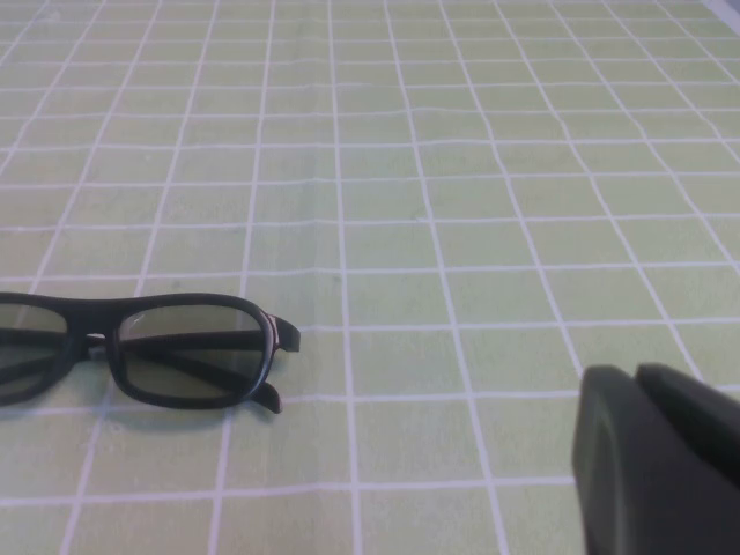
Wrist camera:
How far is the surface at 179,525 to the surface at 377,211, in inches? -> I'd say 8.0 inches.
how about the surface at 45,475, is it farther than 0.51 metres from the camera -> nope
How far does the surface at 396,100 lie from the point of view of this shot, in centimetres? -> The surface at 396,100 sits about 48.9 centimetres away.
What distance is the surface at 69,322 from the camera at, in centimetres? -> The camera is 28.0 centimetres from the surface at 69,322.
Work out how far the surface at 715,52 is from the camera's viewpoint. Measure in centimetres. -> I'd say 56.3 centimetres.
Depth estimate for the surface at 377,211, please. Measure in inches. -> Roughly 15.3 inches from the viewpoint.
